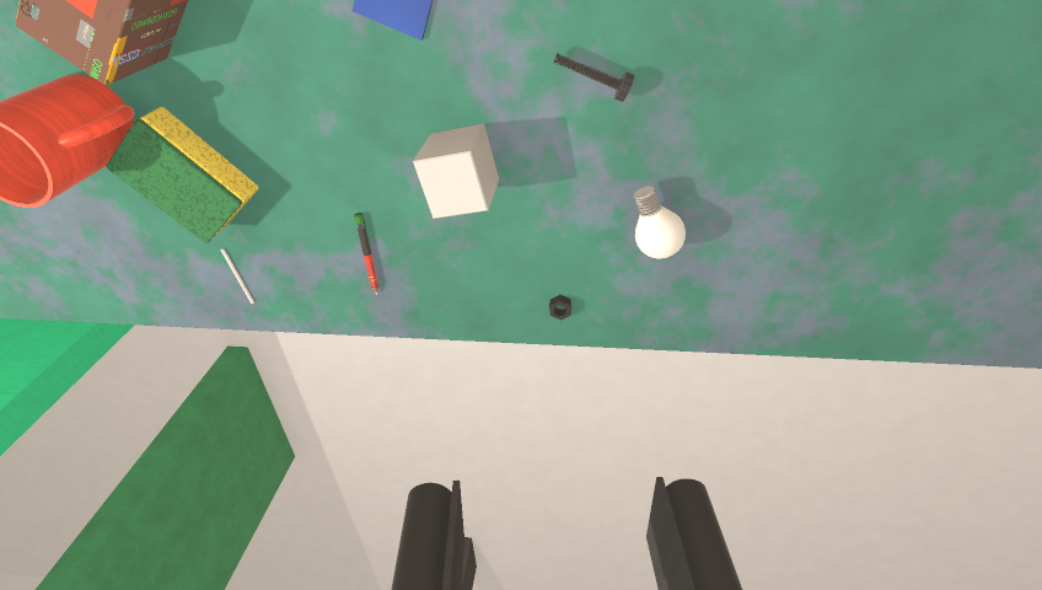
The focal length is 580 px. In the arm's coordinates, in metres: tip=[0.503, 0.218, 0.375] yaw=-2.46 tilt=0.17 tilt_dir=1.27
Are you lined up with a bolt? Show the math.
Bolt: pixel (600, 76)
Going straight down, the gripper lands at: (594, 75)
Gap right in the image ≈ 0.004 m
Gap up in the image ≈ 0.003 m
Image right, in the arm's axes = (cos(yaw), sin(yaw)) = (cos(-2.46), sin(-2.46)) = (-0.777, -0.630)
Image up, in the arm's axes = (-sin(yaw), cos(yaw)) = (0.630, -0.777)
Move = gap right * image right + gap up * image up = 0.004 * (-0.777, -0.630) + 0.003 * (0.630, -0.777) = (-0.001, -0.005) m
New position = tip + move = (0.503, 0.218) + (-0.001, -0.005) = (0.502, 0.213) m
Length of the move = sqrt((-0.001)^2 + (-0.005)^2) = 0.005 m
Lined up (within 0.02 m)? 0.005 < 0.02, so yes
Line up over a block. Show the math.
Block: pixel (457, 171)
Going straight down, the gripper lands at: (594, 75)
Gap right in the image ≈ -0.090 m
Gap up in the image ≈ -0.054 m
Image right, in the arm's axes = (cos(yaw), sin(yaw)) = (cos(-2.46), sin(-2.46)) = (-0.777, -0.630)
Image up, in the arm's axes = (-sin(yaw), cos(yaw)) = (0.630, -0.777)
Move = gap right * image right + gap up * image up = -0.090 * (-0.777, -0.630) + (-0.054) * (0.630, -0.777) = (0.036, 0.099) m
New position = tip + move = (0.503, 0.218) + (0.036, 0.099) = (0.539, 0.317) m
Length of the move = sqrt(0.036^2 + 0.099^2) = 0.105 m
Lined up to begin with (within 0.02 m)? 0.105 >= 0.02, so no
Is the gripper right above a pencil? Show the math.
Pencil: pixel (366, 250)
Going straight down, the gripper lands at: (594, 75)
Gap right in the image ≈ -0.189 m
Gap up in the image ≈ -0.157 m
Image right, in the arm's axes = (cos(yaw), sin(yaw)) = (cos(-2.46), sin(-2.46)) = (-0.777, -0.630)
Image up, in the arm's axes = (-sin(yaw), cos(yaw)) = (0.630, -0.777)
Move = gap right * image right + gap up * image up = -0.189 * (-0.777, -0.630) + (-0.157) * (0.630, -0.777) = (0.048, 0.241) m
New position = tip + move = (0.503, 0.218) + (0.048, 0.241) = (0.551, 0.459) m
Length of the move = sqrt(0.048^2 + 0.241^2) = 0.246 m
Lined up (within 0.02 m)? 0.246 >= 0.02, so no
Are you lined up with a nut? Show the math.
Nut: pixel (558, 311)
Going straight down, the gripper lands at: (594, 75)
Gap right in the image ≈ -0.016 m
Gap up in the image ≈ -0.211 m
Image right, in the arm's axes = (cos(yaw), sin(yaw)) = (cos(-2.46), sin(-2.46)) = (-0.777, -0.630)
Image up, in the arm's axes = (-sin(yaw), cos(yaw)) = (0.630, -0.777)
Move = gap right * image right + gap up * image up = -0.016 * (-0.777, -0.630) + (-0.211) * (0.630, -0.777) = (-0.120, 0.174) m
New position = tip + move = (0.503, 0.218) + (-0.120, 0.174) = (0.383, 0.392) m
Length of the move = sqrt((-0.120)^2 + 0.174^2) = 0.211 m
Lined up (within 0.02 m)? 0.211 >= 0.02, so no
